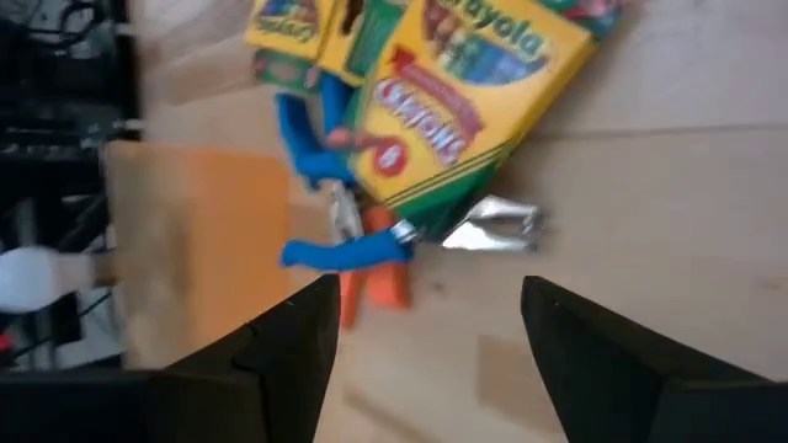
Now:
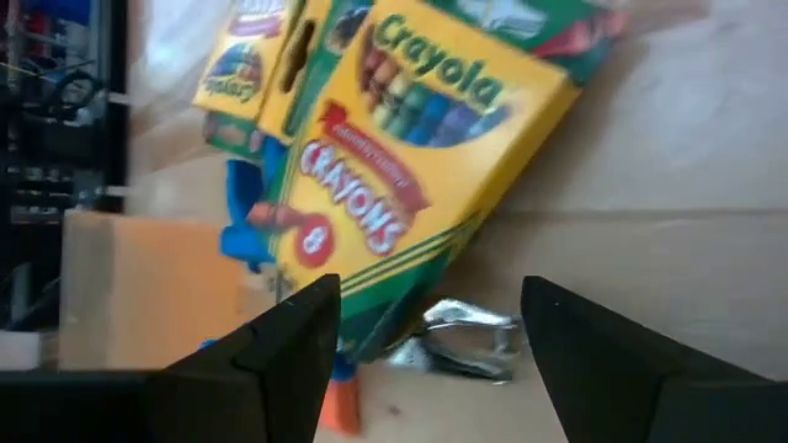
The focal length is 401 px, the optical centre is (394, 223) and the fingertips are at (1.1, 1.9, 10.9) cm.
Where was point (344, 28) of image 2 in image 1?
out of view
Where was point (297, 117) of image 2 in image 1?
[357, 58]
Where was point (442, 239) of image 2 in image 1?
[493, 152]
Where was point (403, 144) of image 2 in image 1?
[463, 82]
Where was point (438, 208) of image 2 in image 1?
[491, 130]
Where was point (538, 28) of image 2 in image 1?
out of view
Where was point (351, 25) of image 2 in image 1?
out of view
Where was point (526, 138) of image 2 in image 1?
[558, 80]
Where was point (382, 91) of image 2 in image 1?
[445, 40]
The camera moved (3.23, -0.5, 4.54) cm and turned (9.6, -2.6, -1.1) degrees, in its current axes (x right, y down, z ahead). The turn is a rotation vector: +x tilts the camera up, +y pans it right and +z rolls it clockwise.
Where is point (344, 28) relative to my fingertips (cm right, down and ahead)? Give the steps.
Same point in image 1: out of view, so can't triangulate
Depth by eye ≈ 15.0 cm
Right of the camera = (x - centre x) * depth / focal length = (344 - 394) * 15.0 / 401 = -1.9 cm
Down from the camera = (y - centre y) * depth / focal length = (28 - 223) * 15.0 / 401 = -7.3 cm
From the fingertips = (right, down, depth) - fingertips = (-1.9, -7.3, 15.0) - (1.1, 1.9, 10.9) = (-3.0, -9.2, 4.1) cm
Would the fingertips close on that exact spot? no
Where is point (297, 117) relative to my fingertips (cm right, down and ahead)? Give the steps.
Same point in image 1: (357, 58)
Lens distortion: small
Without the rotation = (357, 58) rotated by (-9.6, 2.6, 1.1) degrees = (379, 132)
Disparity in x = 379 - 297 = 82 px
Pixels from centre = 379 - 394 = -15 px
Depth = (focal length * move right - pixels from centre * move ahead) / disparity = (401 * 3.23 - (-15) * 4.54) / 82 = (1295.23 - (-68.1)) / 82 = 1363.33 / 82 = 16.6 cm
Right of the camera = (x - centre x) * depth / focal length = (297 - 394) * 16.6 / 401 = -4.0 cm
Down from the camera = (y - centre y) * depth / focal length = (117 - 223) * 16.6 / 401 = -4.4 cm
From the fingertips = (right, down, depth) - fingertips = (-4.0, -4.4, 16.6) - (1.1, 1.9, 10.9) = (-5.1, -6.3, 5.7) cm
Would the fingertips close on that exact spot? no
